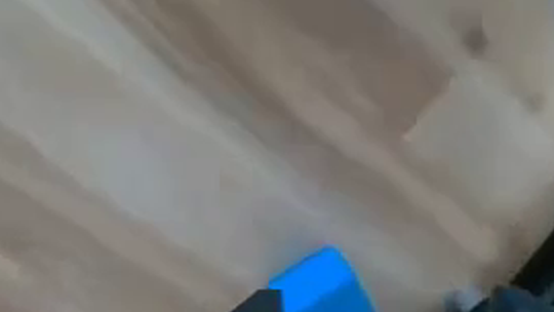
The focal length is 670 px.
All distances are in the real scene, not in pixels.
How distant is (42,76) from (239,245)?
9.4 centimetres

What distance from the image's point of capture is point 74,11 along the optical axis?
0.228 m

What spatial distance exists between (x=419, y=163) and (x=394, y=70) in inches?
1.61

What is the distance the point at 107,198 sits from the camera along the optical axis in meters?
0.244

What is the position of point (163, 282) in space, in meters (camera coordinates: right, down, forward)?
(-0.043, 0.049, 0.257)

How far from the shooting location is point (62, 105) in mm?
233

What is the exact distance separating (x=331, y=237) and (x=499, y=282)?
0.090 metres

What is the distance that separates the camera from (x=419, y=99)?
26.8 centimetres

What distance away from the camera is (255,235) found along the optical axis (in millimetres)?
263

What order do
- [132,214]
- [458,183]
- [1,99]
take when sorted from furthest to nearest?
[458,183] > [132,214] > [1,99]

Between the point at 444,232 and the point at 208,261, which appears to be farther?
the point at 444,232

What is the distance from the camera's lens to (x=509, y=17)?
0.270 metres

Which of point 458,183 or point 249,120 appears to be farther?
point 458,183

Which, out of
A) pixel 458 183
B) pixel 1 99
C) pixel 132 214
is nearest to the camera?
pixel 1 99

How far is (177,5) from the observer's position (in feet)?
0.772

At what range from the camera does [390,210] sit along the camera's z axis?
0.909 ft

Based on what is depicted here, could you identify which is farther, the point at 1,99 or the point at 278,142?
the point at 278,142

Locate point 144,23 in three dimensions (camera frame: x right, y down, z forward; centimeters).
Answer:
(-4.4, -4.5, 23.4)

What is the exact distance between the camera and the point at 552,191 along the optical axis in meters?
0.297

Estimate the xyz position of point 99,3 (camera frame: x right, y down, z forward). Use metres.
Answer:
(-0.058, -0.050, 0.229)

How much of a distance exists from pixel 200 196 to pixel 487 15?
0.135 meters

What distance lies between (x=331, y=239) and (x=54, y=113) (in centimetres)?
11.6

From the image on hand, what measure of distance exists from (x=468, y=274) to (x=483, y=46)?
0.334ft
